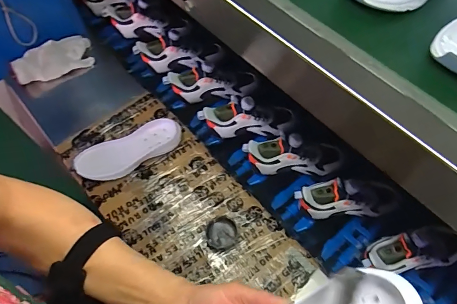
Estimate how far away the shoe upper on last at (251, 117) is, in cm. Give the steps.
Edges: (198, 118), (294, 116)
Real span: about 21.3 cm
Span in the image = sqrt((294 - 198)^2 + (118 - 116)^2) = 96 px
Focal length: about 360 px
Depth = focal length * real span / span in the image = 360 * 21.3 / 96 = 79.9 cm
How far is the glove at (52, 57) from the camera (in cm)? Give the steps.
Edges: (13, 73), (91, 47)
Real span: about 20.3 cm
Span in the image = sqrt((91 - 13)^2 + (73 - 47)^2) = 82 px
Depth = focal length * real span / span in the image = 360 * 20.3 / 82 = 89.1 cm
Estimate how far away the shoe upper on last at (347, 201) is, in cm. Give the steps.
Edges: (296, 199), (398, 195)
Real span: about 20.0 cm
Span in the image = sqrt((398 - 296)^2 + (199 - 195)^2) = 102 px
Depth = focal length * real span / span in the image = 360 * 20.0 / 102 = 70.6 cm
